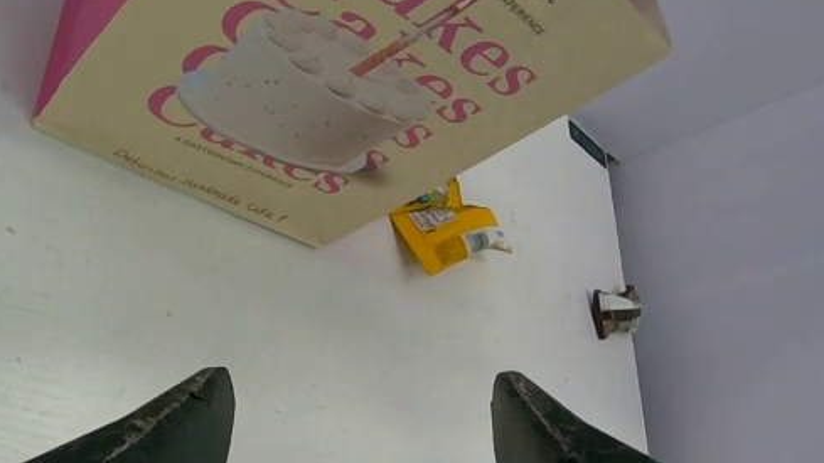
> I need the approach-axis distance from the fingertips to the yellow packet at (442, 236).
33.1 centimetres in the pointing direction.
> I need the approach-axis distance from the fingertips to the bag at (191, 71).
21.3 centimetres in the pointing direction.
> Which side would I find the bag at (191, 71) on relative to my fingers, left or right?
Looks like left.
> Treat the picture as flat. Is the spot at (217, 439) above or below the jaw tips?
The spot at (217, 439) appears below the jaw tips in the picture.
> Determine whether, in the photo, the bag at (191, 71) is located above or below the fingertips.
In the photo, the bag at (191, 71) is above the fingertips.
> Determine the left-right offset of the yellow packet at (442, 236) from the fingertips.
Something like 5.4 centimetres to the right.
